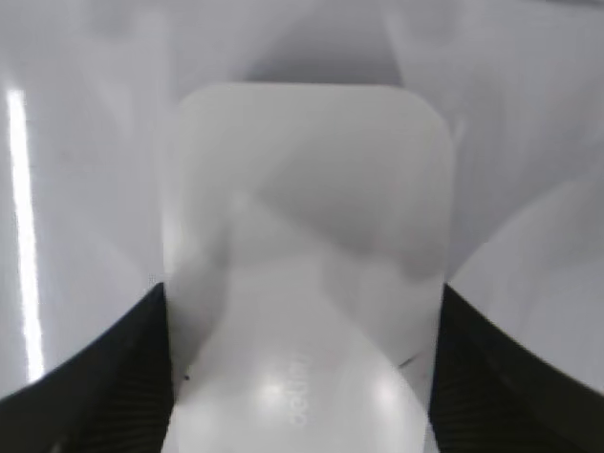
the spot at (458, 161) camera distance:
0.113 m.
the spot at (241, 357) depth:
0.110 m.
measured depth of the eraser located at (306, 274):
0.103 m.
